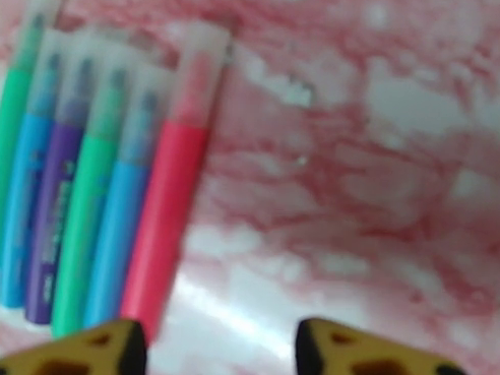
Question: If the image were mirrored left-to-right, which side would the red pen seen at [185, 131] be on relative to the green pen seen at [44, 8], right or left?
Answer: left

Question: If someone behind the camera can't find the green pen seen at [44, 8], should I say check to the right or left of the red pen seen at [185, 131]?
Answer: left

